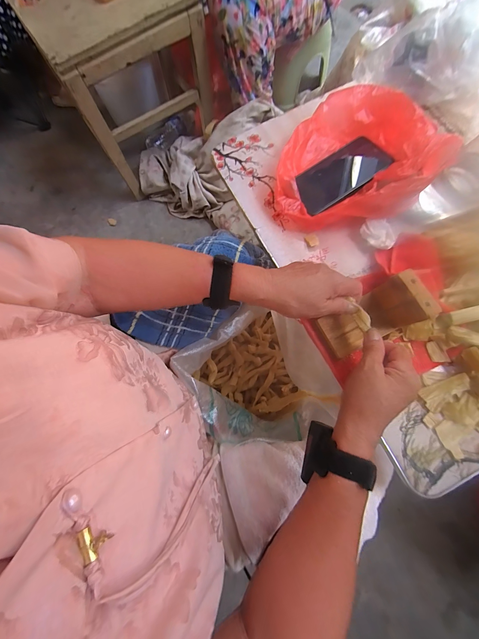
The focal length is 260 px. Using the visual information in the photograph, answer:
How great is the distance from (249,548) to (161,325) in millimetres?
322

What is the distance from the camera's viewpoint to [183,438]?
27.2 centimetres

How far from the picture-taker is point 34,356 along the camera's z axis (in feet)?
0.538

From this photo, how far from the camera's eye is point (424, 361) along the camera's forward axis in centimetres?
35.3

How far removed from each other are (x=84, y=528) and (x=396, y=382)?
280 mm

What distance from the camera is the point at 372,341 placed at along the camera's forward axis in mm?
304

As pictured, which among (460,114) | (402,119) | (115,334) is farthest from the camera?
(460,114)

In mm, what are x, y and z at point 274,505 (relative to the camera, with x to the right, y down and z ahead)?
(45, 239, 334)

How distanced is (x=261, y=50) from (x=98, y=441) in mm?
987

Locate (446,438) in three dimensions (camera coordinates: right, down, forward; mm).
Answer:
(263, 152, 331)

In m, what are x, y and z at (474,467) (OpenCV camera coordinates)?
(0.295, 0.186, 0.326)

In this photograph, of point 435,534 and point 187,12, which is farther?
point 435,534

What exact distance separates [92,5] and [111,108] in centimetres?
50.3

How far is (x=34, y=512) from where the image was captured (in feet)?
0.446

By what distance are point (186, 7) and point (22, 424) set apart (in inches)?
36.02

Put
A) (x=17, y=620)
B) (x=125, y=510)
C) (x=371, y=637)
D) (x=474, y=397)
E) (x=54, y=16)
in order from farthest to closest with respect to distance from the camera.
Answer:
(x=371, y=637) > (x=54, y=16) > (x=474, y=397) > (x=125, y=510) > (x=17, y=620)

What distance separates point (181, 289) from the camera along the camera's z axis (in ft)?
0.913

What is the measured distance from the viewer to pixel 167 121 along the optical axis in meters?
1.014

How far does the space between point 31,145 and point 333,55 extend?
1505mm

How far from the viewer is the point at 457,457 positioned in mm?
325

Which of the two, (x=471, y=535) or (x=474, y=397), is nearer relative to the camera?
(x=474, y=397)

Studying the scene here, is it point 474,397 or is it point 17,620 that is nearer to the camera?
point 17,620

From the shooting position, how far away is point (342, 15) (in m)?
1.298
